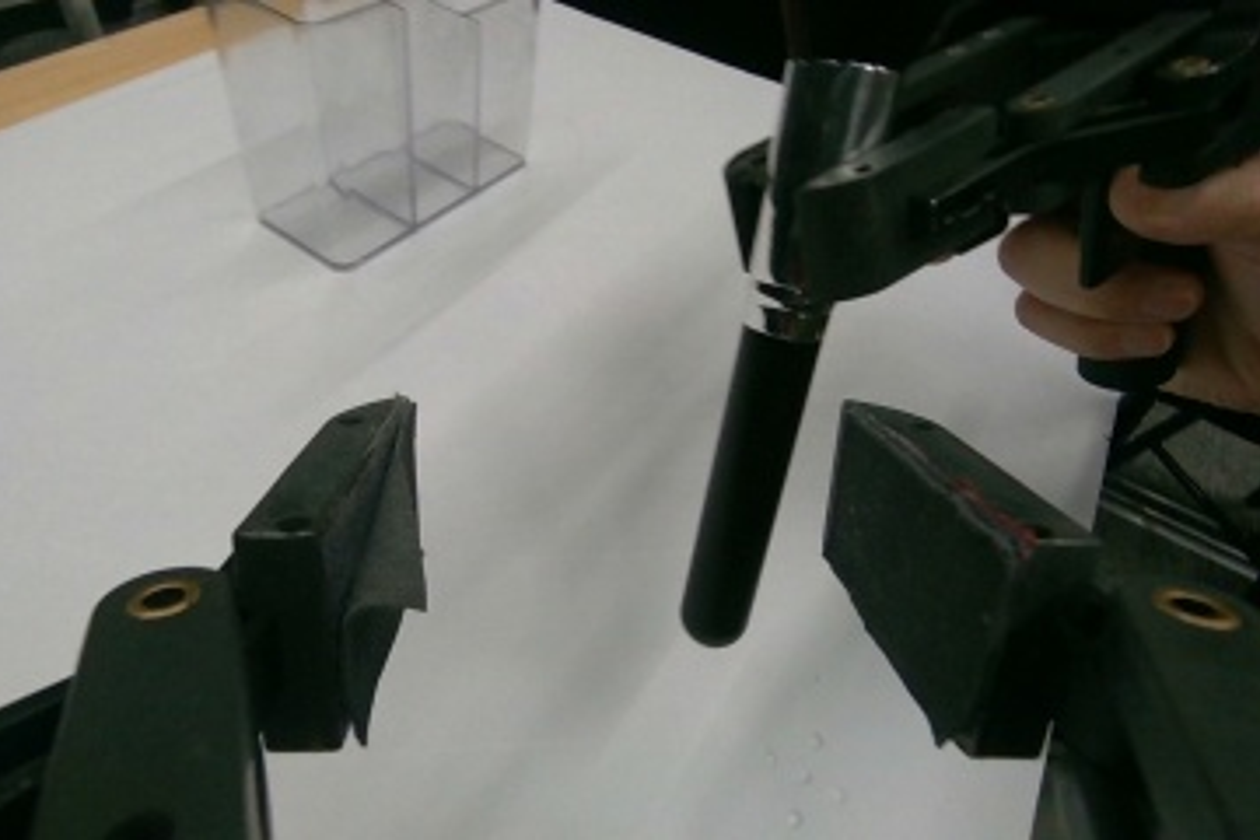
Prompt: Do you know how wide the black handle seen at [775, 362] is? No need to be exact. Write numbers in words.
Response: Fourteen millimetres.

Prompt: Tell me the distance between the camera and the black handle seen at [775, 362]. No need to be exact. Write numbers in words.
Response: One hundred fifty-one millimetres.

